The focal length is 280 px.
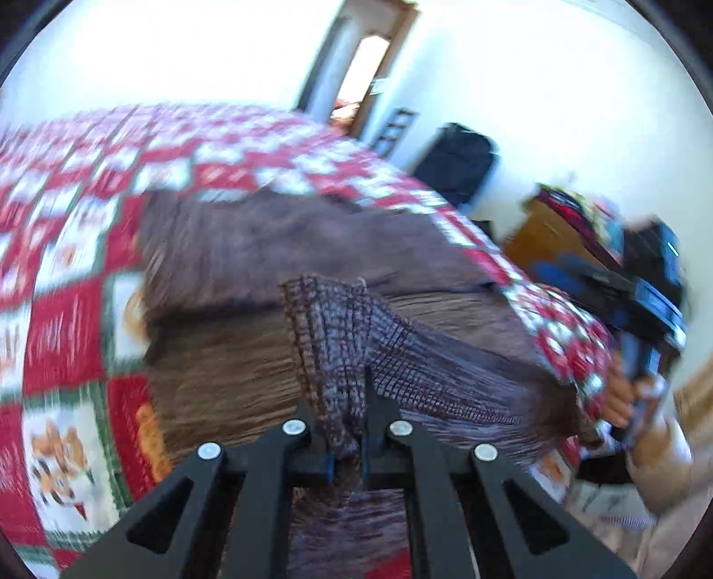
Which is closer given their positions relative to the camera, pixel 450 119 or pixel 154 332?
pixel 154 332

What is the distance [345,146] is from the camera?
72.5 centimetres

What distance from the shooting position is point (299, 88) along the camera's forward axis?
1.815 meters

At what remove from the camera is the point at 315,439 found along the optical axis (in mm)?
76

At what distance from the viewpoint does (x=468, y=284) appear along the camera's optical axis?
0.349 meters

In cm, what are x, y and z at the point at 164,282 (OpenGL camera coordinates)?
(-14.0, 0.7, -16.6)

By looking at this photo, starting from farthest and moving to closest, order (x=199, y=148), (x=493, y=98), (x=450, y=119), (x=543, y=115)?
1. (x=450, y=119)
2. (x=493, y=98)
3. (x=543, y=115)
4. (x=199, y=148)

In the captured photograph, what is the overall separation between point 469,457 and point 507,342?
27.7 centimetres

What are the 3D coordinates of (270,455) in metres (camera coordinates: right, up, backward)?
(-0.023, -0.045, -0.062)

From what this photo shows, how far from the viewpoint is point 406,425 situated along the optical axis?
0.079 meters

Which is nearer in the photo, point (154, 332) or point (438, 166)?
point (154, 332)

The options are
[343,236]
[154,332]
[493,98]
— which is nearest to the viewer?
[154,332]

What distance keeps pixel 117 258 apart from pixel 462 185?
78.22 inches

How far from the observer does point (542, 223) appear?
1079 mm

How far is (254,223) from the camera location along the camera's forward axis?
0.888 ft

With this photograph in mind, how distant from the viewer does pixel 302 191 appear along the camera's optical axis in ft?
1.288

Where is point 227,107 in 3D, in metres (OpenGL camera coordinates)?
(-0.476, 0.697, -0.784)

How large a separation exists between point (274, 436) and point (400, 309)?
0.656 ft

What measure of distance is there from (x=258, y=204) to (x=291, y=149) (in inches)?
12.40

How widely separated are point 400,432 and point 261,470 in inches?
1.67

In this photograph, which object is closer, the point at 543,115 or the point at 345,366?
the point at 345,366

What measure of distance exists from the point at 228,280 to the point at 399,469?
181mm

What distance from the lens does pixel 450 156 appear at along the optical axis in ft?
5.988
